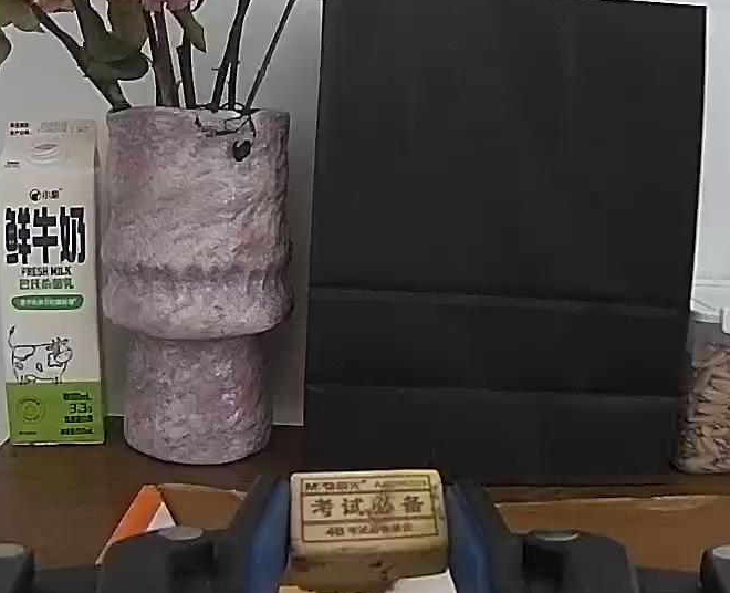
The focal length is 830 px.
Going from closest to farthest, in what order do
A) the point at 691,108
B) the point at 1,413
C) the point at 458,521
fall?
the point at 458,521 < the point at 691,108 < the point at 1,413

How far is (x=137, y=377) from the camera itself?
1.854 ft

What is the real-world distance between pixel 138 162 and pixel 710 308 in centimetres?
39.3

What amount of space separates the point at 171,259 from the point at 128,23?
16.0cm

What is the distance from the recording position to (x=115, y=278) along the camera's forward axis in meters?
0.539

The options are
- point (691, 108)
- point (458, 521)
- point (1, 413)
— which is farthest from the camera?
point (1, 413)

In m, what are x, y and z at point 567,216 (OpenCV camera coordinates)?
(0.130, -0.052, 0.519)

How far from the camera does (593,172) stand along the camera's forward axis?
51.3cm

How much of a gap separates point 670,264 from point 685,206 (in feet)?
0.130

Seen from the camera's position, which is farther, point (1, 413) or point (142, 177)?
point (1, 413)

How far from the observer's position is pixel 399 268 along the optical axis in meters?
0.529

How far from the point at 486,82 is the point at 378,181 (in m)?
0.095

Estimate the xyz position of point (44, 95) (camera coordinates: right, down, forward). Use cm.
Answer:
(-25.8, -16.1, 61.8)

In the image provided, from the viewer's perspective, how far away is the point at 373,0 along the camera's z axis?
0.511 meters

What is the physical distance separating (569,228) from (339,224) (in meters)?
0.148

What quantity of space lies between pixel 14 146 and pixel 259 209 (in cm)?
18.8

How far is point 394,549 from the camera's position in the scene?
12.7 centimetres

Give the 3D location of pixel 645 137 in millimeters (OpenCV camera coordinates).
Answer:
(180, -102, 504)

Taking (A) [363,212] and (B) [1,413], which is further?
(B) [1,413]

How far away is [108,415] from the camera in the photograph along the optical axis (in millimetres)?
611

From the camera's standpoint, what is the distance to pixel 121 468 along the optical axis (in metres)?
0.548

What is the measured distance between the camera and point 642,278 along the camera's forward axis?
0.520 meters
